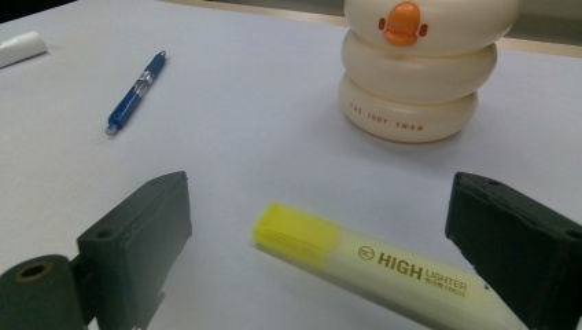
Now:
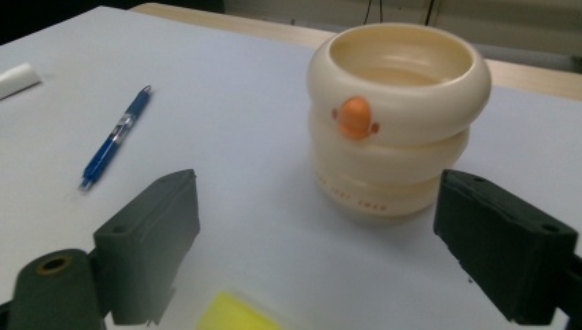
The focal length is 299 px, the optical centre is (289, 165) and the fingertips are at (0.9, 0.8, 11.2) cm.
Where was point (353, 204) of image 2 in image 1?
[389, 127]
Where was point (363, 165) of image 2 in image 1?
[403, 82]
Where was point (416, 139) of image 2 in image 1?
[459, 45]
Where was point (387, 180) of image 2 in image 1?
[427, 95]
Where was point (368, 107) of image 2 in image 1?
[418, 9]
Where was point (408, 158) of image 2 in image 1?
[448, 69]
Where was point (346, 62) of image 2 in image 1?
out of view
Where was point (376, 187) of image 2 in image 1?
[414, 107]
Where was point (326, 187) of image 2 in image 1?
[360, 116]
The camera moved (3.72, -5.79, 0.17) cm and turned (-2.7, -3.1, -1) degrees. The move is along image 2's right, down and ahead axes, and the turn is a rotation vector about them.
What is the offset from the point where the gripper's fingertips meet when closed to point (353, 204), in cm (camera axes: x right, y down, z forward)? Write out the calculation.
In image 1: (389, 127)
Lens distortion: small
Corrected for the turn = (389, 127) rotated by (2.7, 3.1, 1) degrees = (409, 114)
Disparity in y = 114 - 204 = -90 px
Pixels from centre = 114 - 165 = -51 px
Depth = (focal length * move down - pixels from centre * move ahead) / disparity = (299 * (-5.79) - (-51) * 0.17) / (-90) = (-1731.21 - (-8.67)) / (-90) = -1722.54 / (-90) = 19.1 cm
Right of the camera = (x - centre x) * depth / focal length = (353 - 289) * 19.1 / 299 = 4.1 cm
Down from the camera = (y - centre y) * depth / focal length = (204 - 165) * 19.1 / 299 = 2.5 cm
Offset = (right, down, depth) - fingertips = (4.1, 2.5, 19.1) - (0.9, 0.8, 11.2) = (3.2, 1.7, 7.9) cm
Between the fingers? no
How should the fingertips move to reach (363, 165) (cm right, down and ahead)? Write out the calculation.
In image 1: (403, 82)
Lens distortion: small
Corrected for the turn = (403, 82) rotated by (2.7, 3.1, 1) degrees = (425, 67)
Disparity in y = 67 - 165 = -98 px
Pixels from centre = 67 - 165 = -98 px
Depth = (focal length * move down - pixels from centre * move ahead) / disparity = (299 * (-5.79) - (-98) * 0.17) / (-98) = (-1731.21 - (-16.66)) / (-98) = -1714.55 / (-98) = 17.5 cm
Right of the camera = (x - centre x) * depth / focal length = (363 - 289) * 17.5 / 299 = 4.3 cm
Down from the camera = (y - centre y) * depth / focal length = (165 - 165) * 17.5 / 299 = 0.0 cm
Offset = (right, down, depth) - fingertips = (4.3, 0.0, 17.5) - (0.9, 0.8, 11.2) = (3.4, -0.8, 6.3) cm
Between the fingers? no
